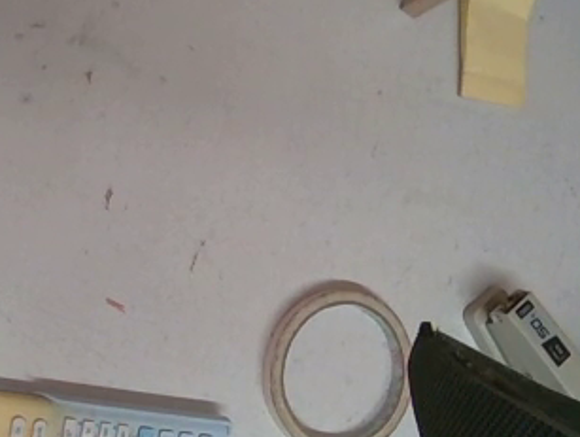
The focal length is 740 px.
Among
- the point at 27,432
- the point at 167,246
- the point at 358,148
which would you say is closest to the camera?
the point at 27,432

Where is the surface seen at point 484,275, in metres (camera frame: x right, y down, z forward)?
(0.119, 0.036, 0.480)

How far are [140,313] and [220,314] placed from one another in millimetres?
44

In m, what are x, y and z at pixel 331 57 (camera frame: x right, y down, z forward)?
(0.023, -0.092, 0.442)

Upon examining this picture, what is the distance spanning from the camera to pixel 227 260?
15.71 inches

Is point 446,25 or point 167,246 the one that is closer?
point 167,246

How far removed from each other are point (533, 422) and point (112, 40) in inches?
12.88

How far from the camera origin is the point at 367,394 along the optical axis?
1.417 ft

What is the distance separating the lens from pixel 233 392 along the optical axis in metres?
0.392

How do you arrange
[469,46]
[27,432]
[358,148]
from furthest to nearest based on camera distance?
1. [469,46]
2. [358,148]
3. [27,432]

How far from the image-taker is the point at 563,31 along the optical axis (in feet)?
1.743

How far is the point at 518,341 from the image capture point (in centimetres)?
44.7

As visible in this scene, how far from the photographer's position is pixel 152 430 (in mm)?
354

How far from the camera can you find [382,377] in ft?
1.436

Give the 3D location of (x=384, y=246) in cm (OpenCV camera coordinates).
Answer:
(5.4, 1.7, 44.7)

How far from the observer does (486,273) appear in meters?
0.481

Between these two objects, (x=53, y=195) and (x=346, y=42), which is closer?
(x=53, y=195)

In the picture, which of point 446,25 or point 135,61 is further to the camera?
point 446,25

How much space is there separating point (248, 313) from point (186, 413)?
0.215 feet

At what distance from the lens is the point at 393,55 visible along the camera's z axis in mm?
463

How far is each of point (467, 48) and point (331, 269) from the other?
0.168 m

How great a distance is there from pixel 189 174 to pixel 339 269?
0.339 feet

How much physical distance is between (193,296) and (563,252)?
0.261 m
